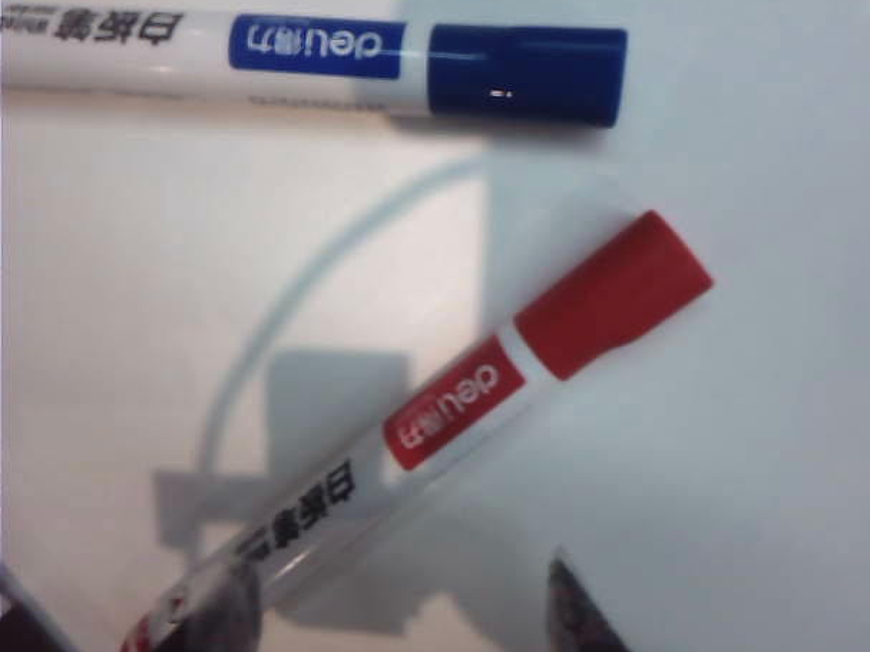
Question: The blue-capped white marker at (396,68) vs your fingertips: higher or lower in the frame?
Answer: Higher.

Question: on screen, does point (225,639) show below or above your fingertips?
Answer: Below.

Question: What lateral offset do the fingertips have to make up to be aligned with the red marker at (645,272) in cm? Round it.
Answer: Right 4 cm.

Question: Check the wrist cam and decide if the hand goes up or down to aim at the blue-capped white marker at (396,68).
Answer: Up.

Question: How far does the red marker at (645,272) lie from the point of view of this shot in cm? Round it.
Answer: ~11 cm.

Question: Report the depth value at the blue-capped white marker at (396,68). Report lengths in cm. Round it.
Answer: ~11 cm.

